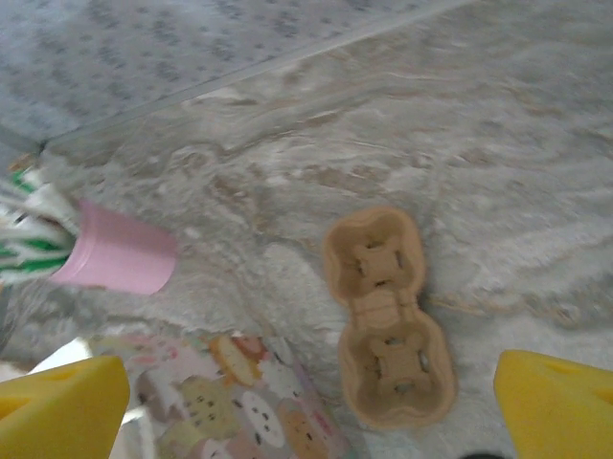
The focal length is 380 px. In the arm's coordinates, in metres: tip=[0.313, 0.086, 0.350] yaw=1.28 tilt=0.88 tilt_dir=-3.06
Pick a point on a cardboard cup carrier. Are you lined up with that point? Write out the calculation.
Cardboard cup carrier: at (388, 320)
Where the gripper would land if lowered vertically: (440, 367)
Error right in the image ≈ -0.043 m
Error up in the image ≈ 0.045 m
Image right, in the arm's axes = (cos(yaw), sin(yaw)) = (cos(1.28), sin(1.28)) = (0.287, 0.958)
Image up, in the arm's axes = (-sin(yaw), cos(yaw)) = (-0.958, 0.287)
Move = error right × image right + error up × image up = -0.043 × (0.287, 0.958) + 0.045 × (-0.958, 0.287) = (-0.055, -0.028) m
Target = tip + move = (0.313, 0.086) + (-0.055, -0.028) = (0.258, 0.058) m
Length of the move = √((-0.055)² + (-0.028)²) = 0.062 m
Lined up (within 0.02 m)? 0.062 ≥ 0.02, so no
